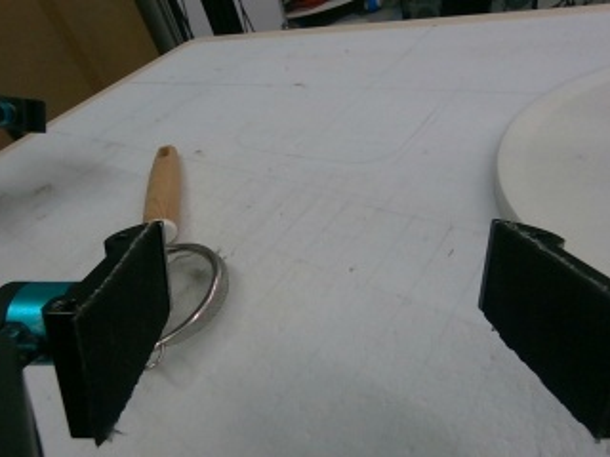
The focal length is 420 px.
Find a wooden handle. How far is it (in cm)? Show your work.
Location: (162, 198)
Opposite edges: (147, 191), (179, 194)
Span in pixels = sqrt((179 - 147)^2 + (194 - 191)^2) = 32 px
Physical span: about 2.2 cm
Depth = focal length * physical span / span in pixels = 420 * 2.2 / 32 = 28.9 cm
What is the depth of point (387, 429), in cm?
13.6
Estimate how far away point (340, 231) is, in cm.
21.5
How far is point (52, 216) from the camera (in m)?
0.332
